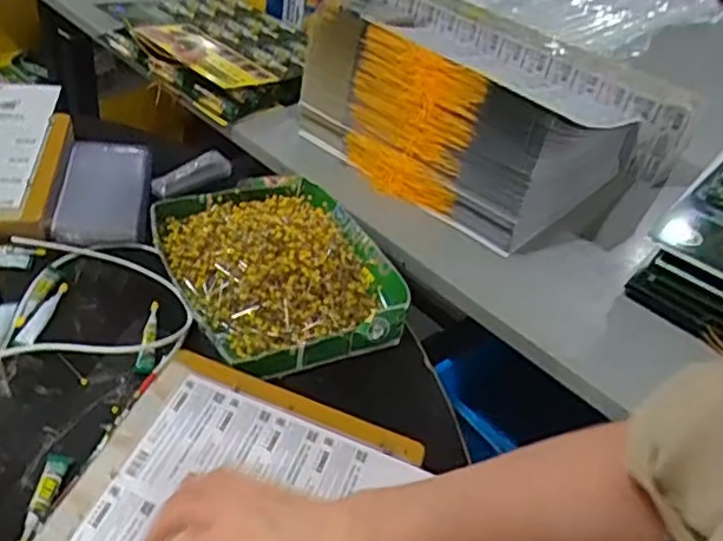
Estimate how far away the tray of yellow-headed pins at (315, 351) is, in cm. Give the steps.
Endpoints: (194, 320), (393, 265)
Actual size ~ 21.4 cm
Size in pixels = sqrt((393 - 194)**2 + (320 - 265)**2) = 206 px
Focal length ~ 690 px
Distance = focal length * actual size / size in pixels = 690 * 21.4 / 206 = 71.7 cm
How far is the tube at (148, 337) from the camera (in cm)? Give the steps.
Endpoints: (158, 302), (140, 374)
Actual size ~ 7.0 cm
Size in pixels = sqrt((158 - 140)**2 + (374 - 302)**2) = 74 px
Distance = focal length * actual size / size in pixels = 690 * 7.0 / 74 = 65.3 cm
